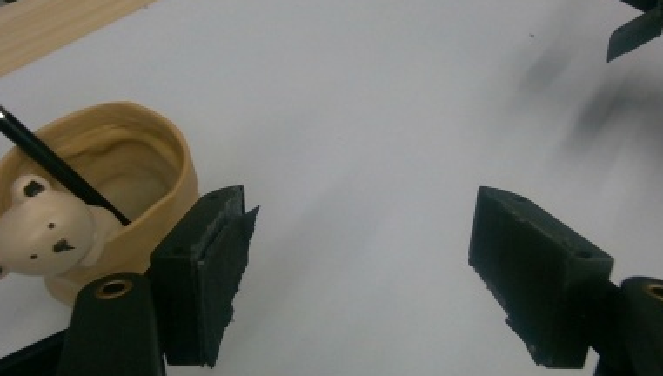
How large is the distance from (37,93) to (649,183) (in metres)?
0.469

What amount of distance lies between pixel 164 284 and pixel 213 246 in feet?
0.037

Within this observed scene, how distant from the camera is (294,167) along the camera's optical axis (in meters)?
0.261

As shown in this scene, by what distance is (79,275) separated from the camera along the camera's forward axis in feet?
0.483

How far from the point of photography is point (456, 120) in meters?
0.308

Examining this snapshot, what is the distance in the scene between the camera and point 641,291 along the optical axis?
0.064 m

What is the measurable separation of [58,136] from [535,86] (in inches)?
14.22

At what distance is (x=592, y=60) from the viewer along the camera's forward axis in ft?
1.235

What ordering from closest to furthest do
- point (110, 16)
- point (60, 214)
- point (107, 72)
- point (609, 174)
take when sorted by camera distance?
1. point (60, 214)
2. point (107, 72)
3. point (609, 174)
4. point (110, 16)

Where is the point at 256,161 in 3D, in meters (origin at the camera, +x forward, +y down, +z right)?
(0.259, -0.018, -0.051)

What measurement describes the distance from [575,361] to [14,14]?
1.427ft

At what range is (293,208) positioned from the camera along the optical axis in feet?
0.808

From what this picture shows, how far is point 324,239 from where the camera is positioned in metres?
0.239

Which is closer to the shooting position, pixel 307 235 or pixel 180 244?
pixel 180 244

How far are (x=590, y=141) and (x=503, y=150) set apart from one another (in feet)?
0.286

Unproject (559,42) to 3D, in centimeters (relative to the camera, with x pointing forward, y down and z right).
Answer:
(38.2, -14.7, 23.1)

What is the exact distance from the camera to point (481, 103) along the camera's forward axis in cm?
32.2

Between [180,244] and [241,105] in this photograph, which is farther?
[241,105]

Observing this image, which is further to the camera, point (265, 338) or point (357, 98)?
point (357, 98)

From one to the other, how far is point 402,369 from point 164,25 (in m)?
0.309

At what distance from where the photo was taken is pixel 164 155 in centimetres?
18.5

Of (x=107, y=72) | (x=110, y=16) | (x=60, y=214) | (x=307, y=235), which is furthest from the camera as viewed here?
(x=110, y=16)

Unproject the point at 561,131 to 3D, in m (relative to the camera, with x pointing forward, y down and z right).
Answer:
(0.322, -0.048, 0.195)
